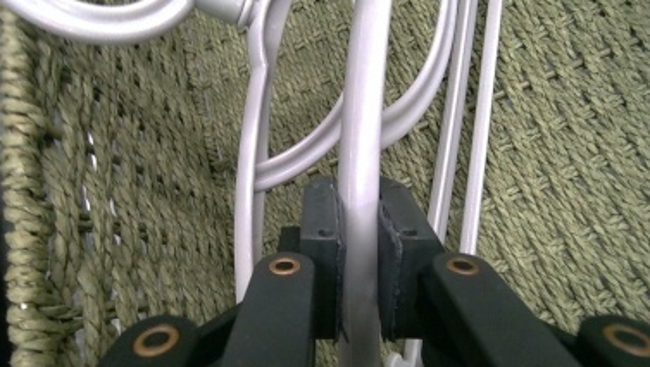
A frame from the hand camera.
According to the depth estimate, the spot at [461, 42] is 19.3 centimeters from the camera.
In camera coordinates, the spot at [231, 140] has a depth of 20.7 centimeters.
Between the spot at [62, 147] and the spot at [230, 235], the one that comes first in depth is the spot at [62, 147].
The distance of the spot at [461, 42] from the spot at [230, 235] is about 15.5 centimeters.
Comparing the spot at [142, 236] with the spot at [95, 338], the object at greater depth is the spot at [142, 236].
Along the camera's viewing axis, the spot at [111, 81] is 13.6 centimeters out.
